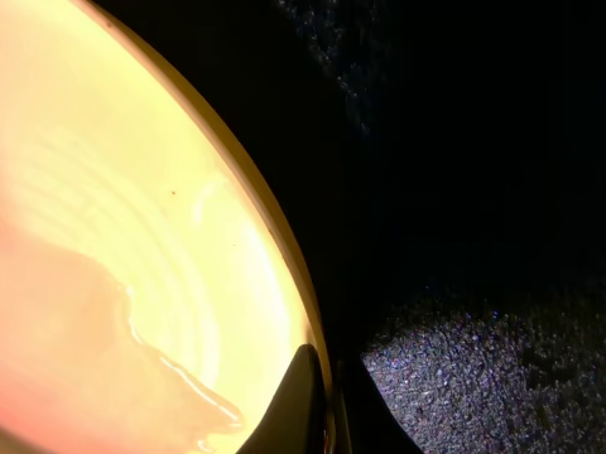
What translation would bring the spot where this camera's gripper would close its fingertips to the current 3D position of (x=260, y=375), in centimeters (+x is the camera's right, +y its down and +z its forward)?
(-1.3, 0.3, 0.8)

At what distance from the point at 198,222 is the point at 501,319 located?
2.71 inches

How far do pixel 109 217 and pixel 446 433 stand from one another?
99mm

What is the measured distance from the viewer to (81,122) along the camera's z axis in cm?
9.1

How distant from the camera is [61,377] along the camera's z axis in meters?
0.13

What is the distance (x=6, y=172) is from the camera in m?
0.10

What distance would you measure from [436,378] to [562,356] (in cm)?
2.7

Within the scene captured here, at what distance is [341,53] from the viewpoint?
0.07 meters

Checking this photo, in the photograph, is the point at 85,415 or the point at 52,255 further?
the point at 85,415

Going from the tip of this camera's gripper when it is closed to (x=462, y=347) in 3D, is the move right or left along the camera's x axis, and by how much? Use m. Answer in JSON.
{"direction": "right", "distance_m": 0.033}

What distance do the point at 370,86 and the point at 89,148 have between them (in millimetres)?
64

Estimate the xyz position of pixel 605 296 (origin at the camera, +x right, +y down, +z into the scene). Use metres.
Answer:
(0.059, 0.014, 0.077)

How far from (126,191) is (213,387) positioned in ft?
0.18

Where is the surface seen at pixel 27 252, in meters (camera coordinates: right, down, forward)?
(-0.073, 0.007, 0.110)

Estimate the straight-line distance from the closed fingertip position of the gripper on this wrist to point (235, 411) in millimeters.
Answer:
32

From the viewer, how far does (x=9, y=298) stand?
12.1cm

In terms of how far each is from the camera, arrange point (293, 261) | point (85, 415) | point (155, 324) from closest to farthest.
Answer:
point (293, 261)
point (155, 324)
point (85, 415)

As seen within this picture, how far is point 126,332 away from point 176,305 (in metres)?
0.02

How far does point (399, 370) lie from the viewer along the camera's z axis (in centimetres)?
9.8

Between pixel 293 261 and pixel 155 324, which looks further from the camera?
pixel 155 324

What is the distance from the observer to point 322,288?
9.2 centimetres

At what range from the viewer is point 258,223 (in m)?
0.09

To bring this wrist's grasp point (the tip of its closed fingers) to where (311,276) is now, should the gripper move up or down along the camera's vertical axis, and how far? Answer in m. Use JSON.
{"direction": "up", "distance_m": 0.024}

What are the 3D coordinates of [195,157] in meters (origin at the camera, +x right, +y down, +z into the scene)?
(-0.022, -0.015, 0.086)

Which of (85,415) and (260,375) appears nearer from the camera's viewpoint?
(260,375)

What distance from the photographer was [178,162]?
0.287 ft

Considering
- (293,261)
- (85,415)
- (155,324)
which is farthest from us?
(85,415)
